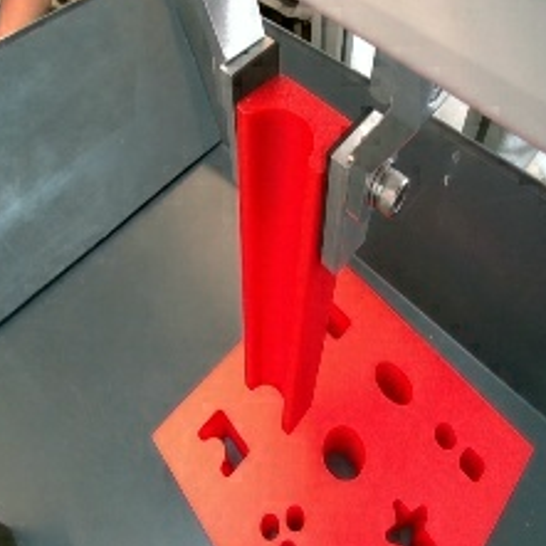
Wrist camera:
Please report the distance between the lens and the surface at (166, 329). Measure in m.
0.438 m
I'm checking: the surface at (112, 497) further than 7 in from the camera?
Yes
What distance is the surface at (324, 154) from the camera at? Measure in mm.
111 mm
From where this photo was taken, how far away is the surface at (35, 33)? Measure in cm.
47.9 cm
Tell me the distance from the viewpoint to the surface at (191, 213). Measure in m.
0.525 m
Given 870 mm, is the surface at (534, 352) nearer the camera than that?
Yes
